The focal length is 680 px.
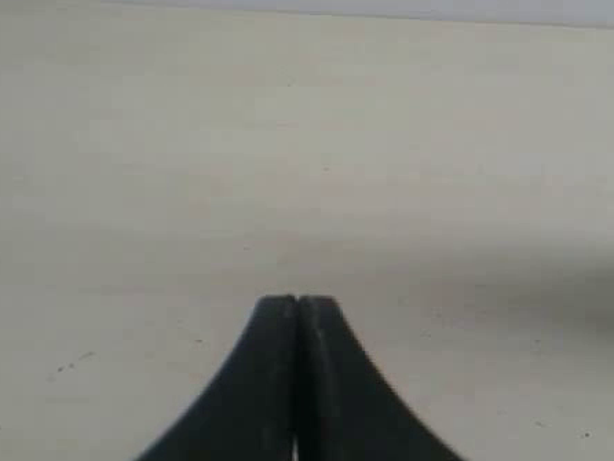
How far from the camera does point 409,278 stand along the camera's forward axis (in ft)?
1.253

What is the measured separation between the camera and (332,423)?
8.0cm

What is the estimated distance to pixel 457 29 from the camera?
0.643 metres

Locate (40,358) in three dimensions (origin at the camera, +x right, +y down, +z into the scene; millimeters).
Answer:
(-127, 60, 330)

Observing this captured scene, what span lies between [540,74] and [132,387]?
1.421 ft

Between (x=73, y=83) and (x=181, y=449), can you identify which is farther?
(x=73, y=83)

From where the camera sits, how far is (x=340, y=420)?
80 millimetres

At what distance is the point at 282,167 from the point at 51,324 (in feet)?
0.594

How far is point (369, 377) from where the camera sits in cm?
9.1

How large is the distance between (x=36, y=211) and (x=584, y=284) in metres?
0.322

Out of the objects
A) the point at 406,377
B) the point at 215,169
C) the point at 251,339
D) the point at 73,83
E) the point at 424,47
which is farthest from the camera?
the point at 424,47

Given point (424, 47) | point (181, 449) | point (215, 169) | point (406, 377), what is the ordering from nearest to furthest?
point (181, 449), point (406, 377), point (215, 169), point (424, 47)

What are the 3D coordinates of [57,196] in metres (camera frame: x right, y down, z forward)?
(-0.156, -0.022, 0.422)

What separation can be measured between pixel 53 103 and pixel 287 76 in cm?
18.5

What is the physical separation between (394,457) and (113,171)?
400 mm

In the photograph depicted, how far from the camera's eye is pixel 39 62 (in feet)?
1.808

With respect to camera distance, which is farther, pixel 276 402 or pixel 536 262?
pixel 536 262

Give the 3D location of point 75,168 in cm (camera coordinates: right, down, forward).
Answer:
(-15.3, -4.1, 44.4)

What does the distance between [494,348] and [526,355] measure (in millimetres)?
15

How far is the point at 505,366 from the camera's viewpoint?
34.1cm

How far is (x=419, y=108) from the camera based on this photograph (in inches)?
20.71

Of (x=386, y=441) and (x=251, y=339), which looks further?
(x=251, y=339)

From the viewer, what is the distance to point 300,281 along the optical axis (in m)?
0.377
